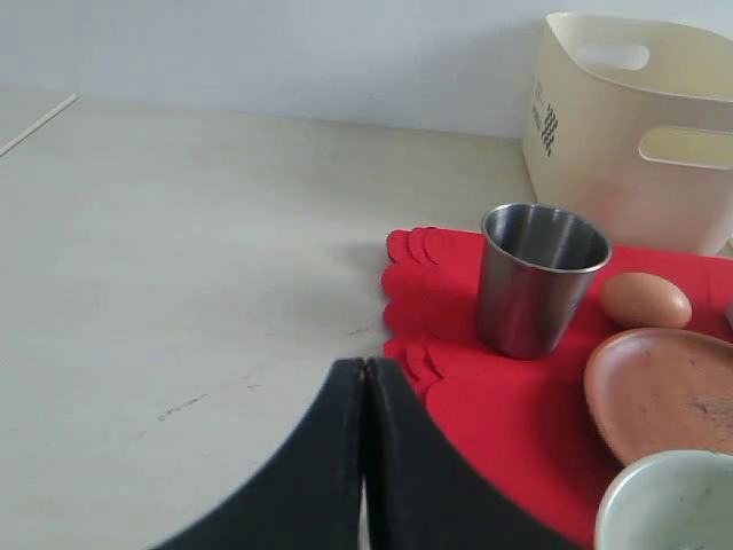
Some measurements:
How wide does the hand have to open to take the cup at column 528, row 295, in inches? Return JSON.
Answer:
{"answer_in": 2.5}
How long is the cup at column 528, row 295, in inches? Return JSON.
Answer:
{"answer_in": 3.9}
please estimate depth for the cup at column 528, row 295
Measure in inches. Return JSON.
Answer:
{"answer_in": 13.0}
